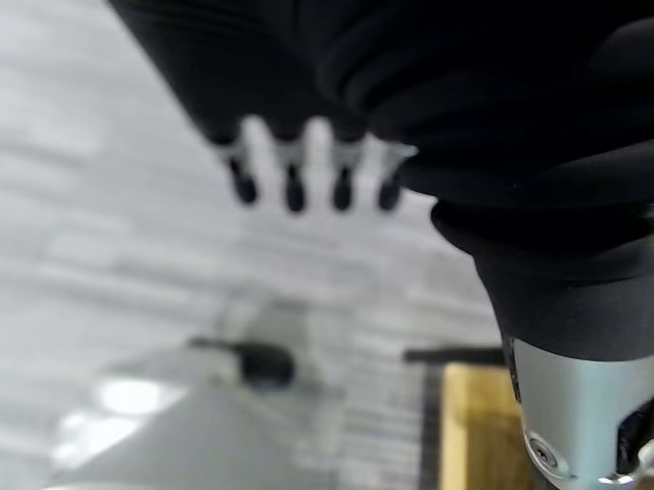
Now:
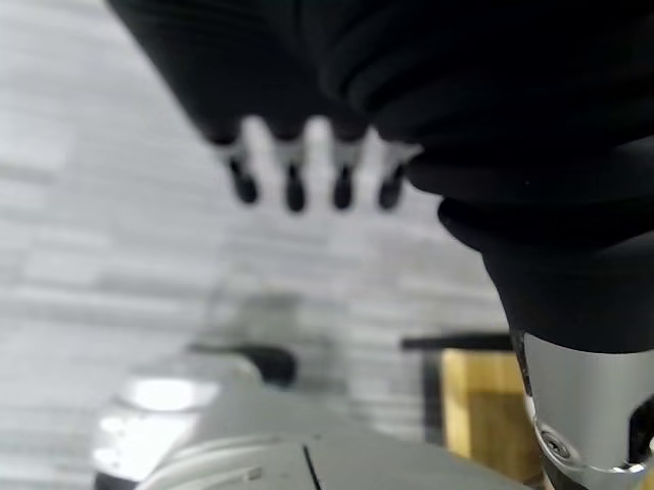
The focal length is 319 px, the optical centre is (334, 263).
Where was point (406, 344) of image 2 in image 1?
[409, 356]
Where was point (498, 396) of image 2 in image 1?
[500, 415]
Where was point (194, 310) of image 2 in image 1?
[199, 303]
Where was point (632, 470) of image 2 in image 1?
[620, 481]
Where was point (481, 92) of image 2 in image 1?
on the gripper
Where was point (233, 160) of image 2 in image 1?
on the gripper
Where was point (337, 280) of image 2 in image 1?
[343, 285]
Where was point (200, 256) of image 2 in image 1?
[211, 251]
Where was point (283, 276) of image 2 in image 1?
[290, 276]
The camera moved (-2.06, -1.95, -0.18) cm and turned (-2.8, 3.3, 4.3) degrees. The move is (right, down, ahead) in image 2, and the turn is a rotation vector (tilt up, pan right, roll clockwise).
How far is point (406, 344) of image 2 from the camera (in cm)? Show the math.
Same point in image 1: (409, 356)
Lens distortion: small
Without the rotation = (409, 356) rotated by (2.8, -3.3, -4.3) degrees = (395, 333)
Disparity in x = 395 - 406 = -11 px
Pixels from centre = 395 - 334 = 61 px
Depth = (focal length × move right - pixels from centre × move ahead) / disparity = (319 × (-2.06) - 61 × (-0.18)) / (-11) = (-657.14 - (-10.98)) / (-11) = -646.16 / (-11) = 58.7 cm
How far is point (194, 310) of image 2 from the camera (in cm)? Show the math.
Same point in image 1: (199, 303)
Lens distortion: small
Without the rotation = (199, 303) rotated by (2.8, -3.3, -4.3) degrees = (181, 299)
Disparity in x = 181 - 194 = -13 px
Pixels from centre = 181 - 334 = -153 px
Depth = (focal length × move right - pixels from centre × move ahead) / disparity = (319 × (-2.06) - (-153) × (-0.18)) / (-13) = (-657.14 - 27.54) / (-13) = -684.68 / (-13) = 52.7 cm
